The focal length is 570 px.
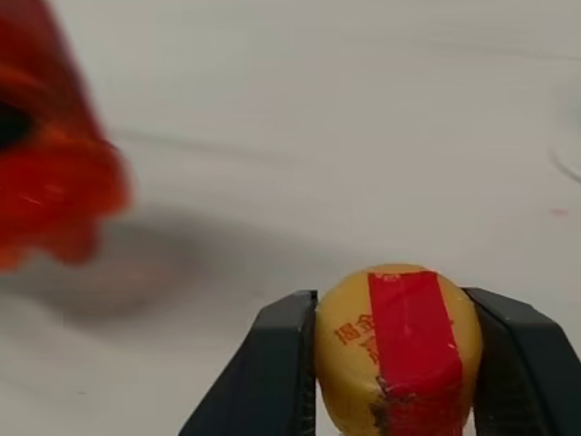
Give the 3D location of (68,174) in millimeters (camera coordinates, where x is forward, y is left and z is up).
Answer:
(186, 70, 14)

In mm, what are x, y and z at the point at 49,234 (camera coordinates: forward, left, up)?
(193, 80, -6)

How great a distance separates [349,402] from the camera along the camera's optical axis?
0.078 meters

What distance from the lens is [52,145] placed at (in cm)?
18.1

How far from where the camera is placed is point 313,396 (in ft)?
0.251

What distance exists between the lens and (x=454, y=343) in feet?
0.250

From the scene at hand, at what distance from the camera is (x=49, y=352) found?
0.725 feet

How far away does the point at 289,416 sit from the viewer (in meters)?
0.063

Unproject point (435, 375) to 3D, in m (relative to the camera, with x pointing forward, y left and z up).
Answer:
(0.073, -0.019, -0.021)

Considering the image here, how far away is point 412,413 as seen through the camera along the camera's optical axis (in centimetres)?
7.5

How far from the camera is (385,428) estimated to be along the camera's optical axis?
0.253 ft

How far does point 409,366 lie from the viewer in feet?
0.244
